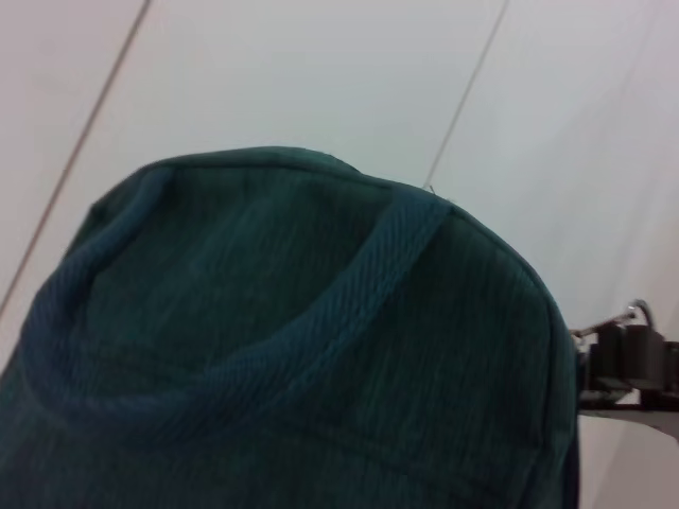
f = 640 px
The distance between the camera and the point at 53,40 comes out to 16.8 inches.
The point at 566,267 has a depth from the camera of 43.1 inches.
The range from the camera to the point at 197,91 is 20.1 inches.
The point at 678,136 sits 51.0 inches from the camera.
Depth-wise, of the point at 505,27 and the point at 69,148, the nearer is the point at 69,148.
Measured from the camera, the point at 50,217 is 17.9 inches away.
